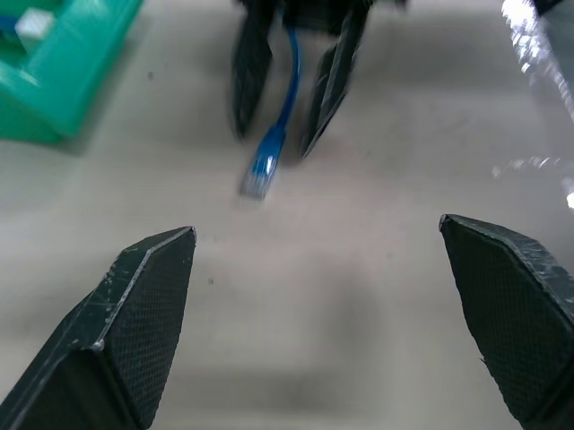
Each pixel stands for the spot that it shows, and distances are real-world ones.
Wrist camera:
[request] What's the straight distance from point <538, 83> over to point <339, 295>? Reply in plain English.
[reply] Point <538, 83> and point <339, 295> sit about 7.1 in from each other.
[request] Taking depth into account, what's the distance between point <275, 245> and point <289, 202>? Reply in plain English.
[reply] The direct distance between point <275, 245> and point <289, 202> works out to 0.8 in.
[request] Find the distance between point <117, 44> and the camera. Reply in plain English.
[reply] From the viewpoint of this photo, point <117, 44> is 7.6 in away.
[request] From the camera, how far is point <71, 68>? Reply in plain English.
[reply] Looking through the camera, point <71, 68> is about 6.4 in away.
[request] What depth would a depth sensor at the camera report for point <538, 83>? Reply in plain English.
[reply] From the viewpoint of this photo, point <538, 83> is 8.0 in away.
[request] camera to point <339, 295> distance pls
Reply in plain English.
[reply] The image puts point <339, 295> at a depth of 5.4 in.
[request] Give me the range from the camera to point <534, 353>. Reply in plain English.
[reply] Measured from the camera, point <534, 353> is 2.5 in away.
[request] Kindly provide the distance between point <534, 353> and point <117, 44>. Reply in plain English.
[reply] Straight-line distance, point <534, 353> to point <117, 44>: 8.9 in.
